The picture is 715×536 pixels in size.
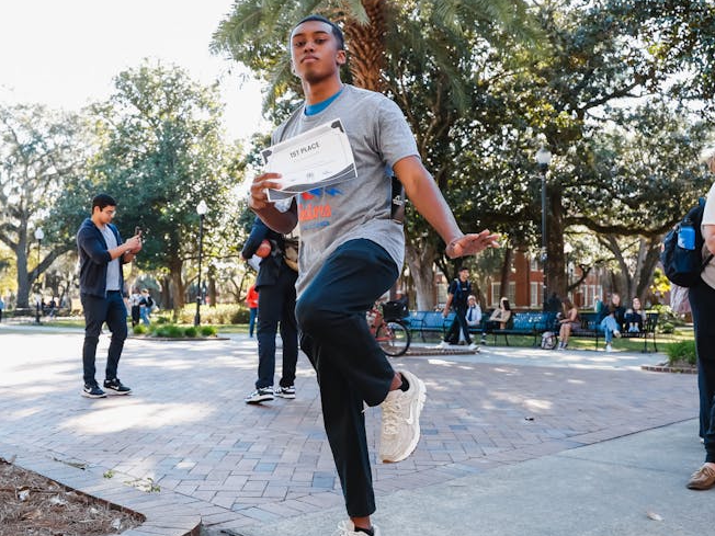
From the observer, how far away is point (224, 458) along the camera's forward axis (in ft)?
15.1

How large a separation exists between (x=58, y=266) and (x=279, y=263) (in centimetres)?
7042

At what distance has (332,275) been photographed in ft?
8.56

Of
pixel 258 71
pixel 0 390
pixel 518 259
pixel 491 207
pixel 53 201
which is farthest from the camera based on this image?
pixel 518 259

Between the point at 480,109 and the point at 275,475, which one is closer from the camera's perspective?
the point at 275,475

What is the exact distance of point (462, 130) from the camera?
84.2 feet

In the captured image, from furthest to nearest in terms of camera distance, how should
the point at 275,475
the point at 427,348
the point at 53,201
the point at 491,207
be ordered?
the point at 53,201 → the point at 491,207 → the point at 427,348 → the point at 275,475

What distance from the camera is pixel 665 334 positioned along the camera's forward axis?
28896 mm

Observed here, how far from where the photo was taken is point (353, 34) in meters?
16.6

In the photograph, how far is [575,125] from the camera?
24413 mm

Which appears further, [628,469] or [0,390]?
[0,390]

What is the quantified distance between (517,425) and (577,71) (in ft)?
62.4

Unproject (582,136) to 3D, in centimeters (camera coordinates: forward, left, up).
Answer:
(2535, -717, 419)

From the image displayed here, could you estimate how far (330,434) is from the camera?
279cm

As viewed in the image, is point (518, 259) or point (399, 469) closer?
point (399, 469)

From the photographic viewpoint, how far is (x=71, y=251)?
53.3 meters

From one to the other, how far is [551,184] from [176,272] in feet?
75.2

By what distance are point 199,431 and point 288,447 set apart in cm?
91

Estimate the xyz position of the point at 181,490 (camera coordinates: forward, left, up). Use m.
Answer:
(3.79, 0.85, -1.07)

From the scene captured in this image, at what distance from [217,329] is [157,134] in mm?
15804

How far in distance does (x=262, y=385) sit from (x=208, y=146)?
36.7 m

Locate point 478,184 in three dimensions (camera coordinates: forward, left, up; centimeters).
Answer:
(2674, -408, 281)

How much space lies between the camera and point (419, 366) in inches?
471
